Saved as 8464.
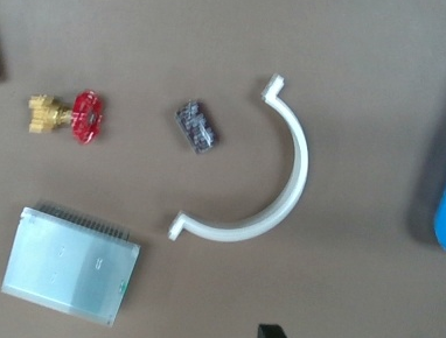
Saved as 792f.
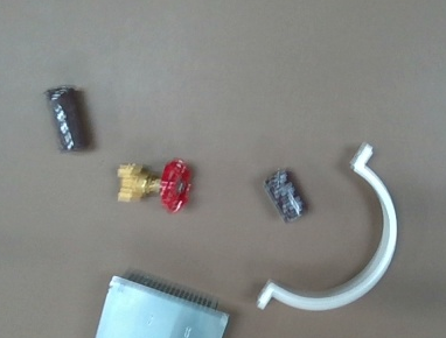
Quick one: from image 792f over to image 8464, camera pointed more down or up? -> Down.
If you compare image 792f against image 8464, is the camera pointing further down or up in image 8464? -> Down.
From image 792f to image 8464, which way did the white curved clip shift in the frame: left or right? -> Left.
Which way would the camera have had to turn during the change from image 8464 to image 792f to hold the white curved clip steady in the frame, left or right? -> Right.
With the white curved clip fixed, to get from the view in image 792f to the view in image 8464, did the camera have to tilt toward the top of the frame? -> No.
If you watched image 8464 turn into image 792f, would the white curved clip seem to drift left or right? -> Right.
